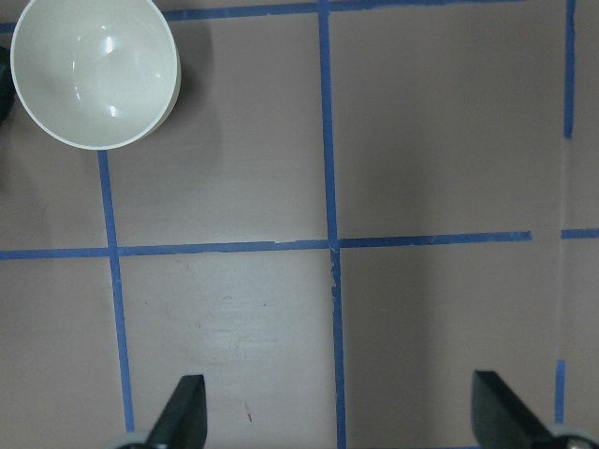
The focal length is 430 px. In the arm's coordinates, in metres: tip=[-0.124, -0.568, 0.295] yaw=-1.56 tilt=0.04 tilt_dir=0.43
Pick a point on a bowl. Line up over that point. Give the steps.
Bowl: at (96, 65)
Going straight down, the gripper lands at: (320, 256)
Offset right in the picture ≈ -0.229 m
Offset up in the picture ≈ 0.205 m
Picture right, in the arm's axes = (cos(yaw), sin(yaw)) = (cos(-1.56), sin(-1.56)) = (0.011, -1.000)
Picture up, in the arm's axes = (-sin(yaw), cos(yaw)) = (1.000, 0.011)
Move = offset right × picture right + offset up × picture up = -0.229 × (0.011, -1.000) + 0.205 × (1.000, 0.011) = (0.202, 0.231) m
Goal = tip + move = (-0.124, -0.568) + (0.202, 0.231) = (0.078, -0.337) m
Distance to move = √(0.202² + 0.231²) = 0.307 m
Lined up before the move (within 0.02 m)? 0.307 ≥ 0.02, so no
